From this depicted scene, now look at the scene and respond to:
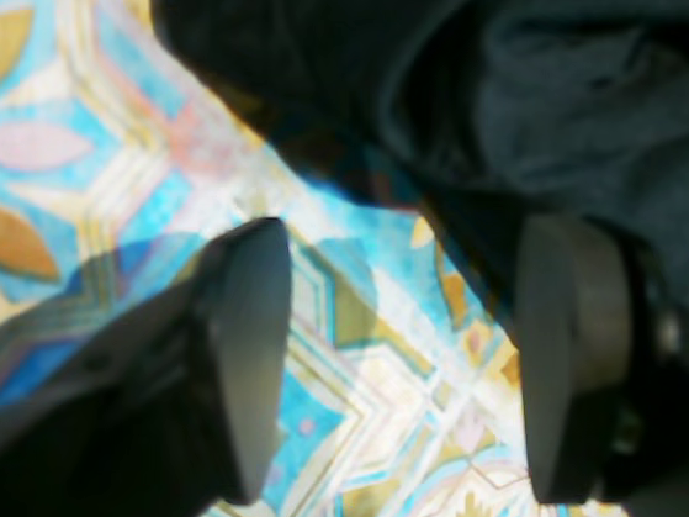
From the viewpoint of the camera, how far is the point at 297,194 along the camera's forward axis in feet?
0.505

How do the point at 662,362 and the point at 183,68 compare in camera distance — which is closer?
the point at 662,362

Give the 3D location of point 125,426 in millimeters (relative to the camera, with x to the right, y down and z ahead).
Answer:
(-25, 20, 80)

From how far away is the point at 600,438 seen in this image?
3.30 inches

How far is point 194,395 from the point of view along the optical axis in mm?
86

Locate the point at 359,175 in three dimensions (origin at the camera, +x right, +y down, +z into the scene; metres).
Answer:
(0.004, -0.019, 0.161)

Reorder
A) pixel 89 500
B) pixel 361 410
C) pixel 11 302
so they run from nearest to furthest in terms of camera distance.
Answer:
1. pixel 89 500
2. pixel 11 302
3. pixel 361 410

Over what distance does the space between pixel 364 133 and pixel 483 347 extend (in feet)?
0.264

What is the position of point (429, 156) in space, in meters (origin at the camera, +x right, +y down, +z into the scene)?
(0.017, -0.020, 0.131)

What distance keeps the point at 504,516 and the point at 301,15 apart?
0.151 m

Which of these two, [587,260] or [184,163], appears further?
[184,163]

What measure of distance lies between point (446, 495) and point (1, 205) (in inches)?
5.10

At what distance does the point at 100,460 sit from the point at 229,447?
17mm

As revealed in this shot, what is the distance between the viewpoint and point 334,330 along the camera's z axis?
162 mm

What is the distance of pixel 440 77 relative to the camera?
0.127 meters

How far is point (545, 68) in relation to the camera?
133mm

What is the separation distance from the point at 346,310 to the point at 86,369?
8.6 centimetres

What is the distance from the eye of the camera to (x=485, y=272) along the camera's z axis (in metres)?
0.177

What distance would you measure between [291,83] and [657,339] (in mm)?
83

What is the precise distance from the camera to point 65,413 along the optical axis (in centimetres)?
7.4

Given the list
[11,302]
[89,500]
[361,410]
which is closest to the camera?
[89,500]

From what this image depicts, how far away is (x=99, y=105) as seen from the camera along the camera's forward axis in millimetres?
133

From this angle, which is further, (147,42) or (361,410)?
(361,410)
